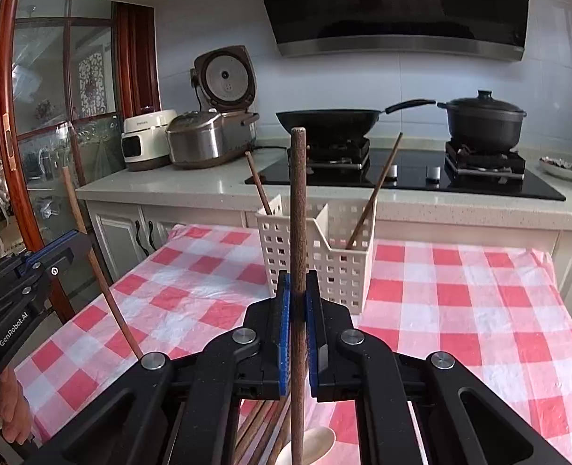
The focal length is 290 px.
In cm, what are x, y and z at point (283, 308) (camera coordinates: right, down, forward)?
(-0.1, 2.6, 9.6)

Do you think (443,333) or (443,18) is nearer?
(443,333)

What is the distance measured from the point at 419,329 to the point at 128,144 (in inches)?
44.63

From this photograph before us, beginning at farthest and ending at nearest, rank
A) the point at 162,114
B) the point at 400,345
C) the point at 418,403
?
1. the point at 162,114
2. the point at 400,345
3. the point at 418,403

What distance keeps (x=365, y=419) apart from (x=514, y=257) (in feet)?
1.90

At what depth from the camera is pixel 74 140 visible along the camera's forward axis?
1008mm

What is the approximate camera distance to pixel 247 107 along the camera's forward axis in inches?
42.62

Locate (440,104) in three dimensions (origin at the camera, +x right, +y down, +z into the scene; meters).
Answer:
(0.418, -0.342, 0.649)

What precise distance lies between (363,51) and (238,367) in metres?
1.12

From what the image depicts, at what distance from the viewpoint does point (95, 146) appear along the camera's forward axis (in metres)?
1.30

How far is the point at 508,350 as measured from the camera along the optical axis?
0.27 meters

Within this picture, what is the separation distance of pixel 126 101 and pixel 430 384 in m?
1.59

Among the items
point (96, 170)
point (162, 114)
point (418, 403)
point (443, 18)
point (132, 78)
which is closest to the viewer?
point (418, 403)

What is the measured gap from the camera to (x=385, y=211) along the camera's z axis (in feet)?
1.75

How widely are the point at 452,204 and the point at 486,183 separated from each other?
7.39 inches

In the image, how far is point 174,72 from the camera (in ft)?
3.96

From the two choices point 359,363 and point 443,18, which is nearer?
point 359,363

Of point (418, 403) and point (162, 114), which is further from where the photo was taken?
point (162, 114)

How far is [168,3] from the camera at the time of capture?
3.393 ft

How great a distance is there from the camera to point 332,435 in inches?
8.73

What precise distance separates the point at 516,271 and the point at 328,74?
934 millimetres

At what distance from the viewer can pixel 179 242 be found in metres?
0.66

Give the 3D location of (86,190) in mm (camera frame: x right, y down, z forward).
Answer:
(-770, -146, 913)
